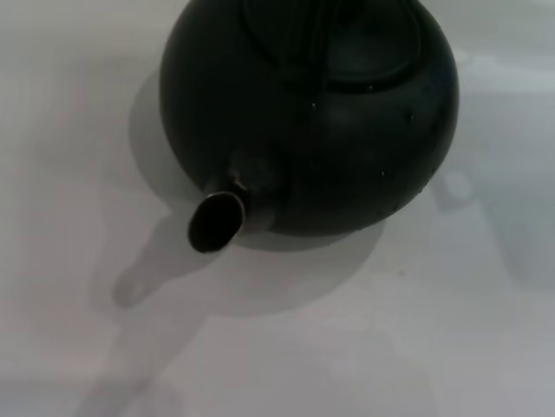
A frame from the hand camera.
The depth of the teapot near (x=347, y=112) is 18.9 centimeters.
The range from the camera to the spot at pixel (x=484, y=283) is 26.7 centimeters.
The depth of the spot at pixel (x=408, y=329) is 24.9 centimeters.
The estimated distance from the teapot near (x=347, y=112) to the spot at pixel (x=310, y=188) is 3.1 centimeters.
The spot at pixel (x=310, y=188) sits 19.5 centimeters from the camera.
